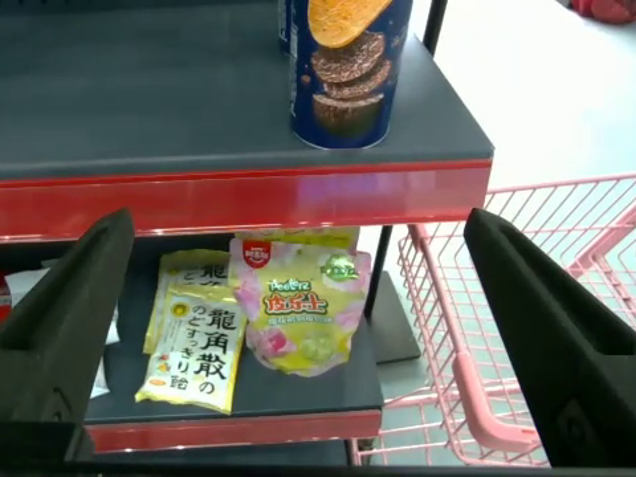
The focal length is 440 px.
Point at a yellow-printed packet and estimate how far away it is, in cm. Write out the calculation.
Pixel: (192, 365)
Edges: (183, 403), (202, 286)
Size in the image = √((202 − 183)² + (403 − 286)²) = 119 px
True size ≈ 17.9 cm
Distance from the camera = focal length × true size ÷ size in the image = 440 × 17.9 ÷ 119 = 66.2 cm
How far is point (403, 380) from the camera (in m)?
1.104
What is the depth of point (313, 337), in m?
0.571
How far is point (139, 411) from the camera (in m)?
0.591
